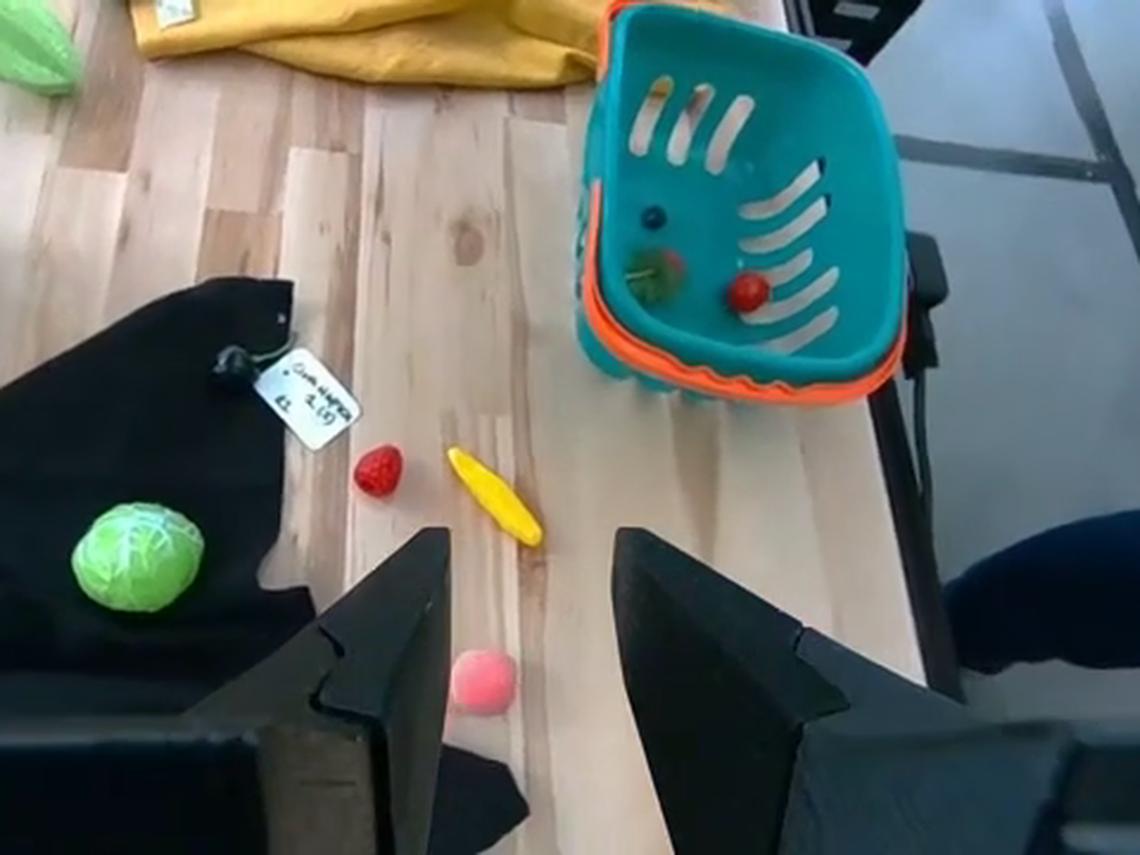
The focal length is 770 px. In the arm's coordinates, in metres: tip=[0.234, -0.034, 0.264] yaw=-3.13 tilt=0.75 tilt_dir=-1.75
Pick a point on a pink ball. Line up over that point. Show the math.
Pink ball: at (483, 680)
Spot straight below the gripper: (396, 695)
Gap right in the picture ≈ 0.039 m
Gap up in the picture ≈ 0.006 m
Picture right, in the arm's axes = (cos(yaw), sin(yaw)) = (cos(-3.13), sin(-3.13)) = (-1.000, -0.012)
Picture up, in the arm's axes = (-sin(yaw), cos(yaw)) = (0.012, -1.000)
Move = gap right · picture right + gap up · picture up = 0.039 · (-1.000, -0.012) + 0.006 · (0.012, -1.000) = (-0.039, -0.006) m
New position = tip + move = (0.234, -0.034) + (-0.039, -0.006) = (0.195, -0.040) m
Distance to move = √((-0.039)² + (-0.006)²) = 0.039 m
Lined up before the move (within 0.02 m)? 0.039 ≥ 0.02, so no
